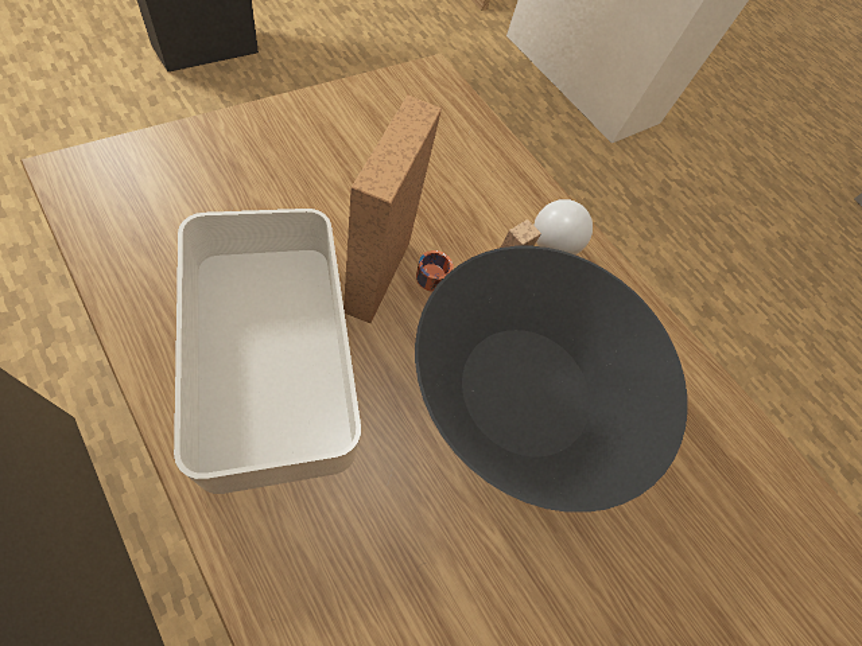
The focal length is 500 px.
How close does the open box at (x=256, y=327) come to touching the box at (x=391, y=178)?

around 0.6 centimeters

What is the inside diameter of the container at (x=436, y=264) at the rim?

around 3.1 centimeters

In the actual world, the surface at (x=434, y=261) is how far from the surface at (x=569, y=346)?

around 17.2 centimeters

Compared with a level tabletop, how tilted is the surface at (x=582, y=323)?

around 51°

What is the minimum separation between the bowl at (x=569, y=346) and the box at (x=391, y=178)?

around 4.7 centimeters

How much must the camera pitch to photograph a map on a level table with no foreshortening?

around 30°

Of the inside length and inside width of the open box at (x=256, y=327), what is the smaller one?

around 12.7 centimeters

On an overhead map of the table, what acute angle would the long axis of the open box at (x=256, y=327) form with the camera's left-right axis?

around 78°

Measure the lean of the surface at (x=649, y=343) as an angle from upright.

around 37°

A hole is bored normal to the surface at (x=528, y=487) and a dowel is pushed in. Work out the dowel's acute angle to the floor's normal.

around 53°

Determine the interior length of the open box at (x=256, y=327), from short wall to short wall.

around 23.4 centimeters

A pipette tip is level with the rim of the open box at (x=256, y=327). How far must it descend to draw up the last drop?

around 6.3 centimeters

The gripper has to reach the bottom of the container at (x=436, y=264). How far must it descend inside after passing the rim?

around 2.1 centimeters

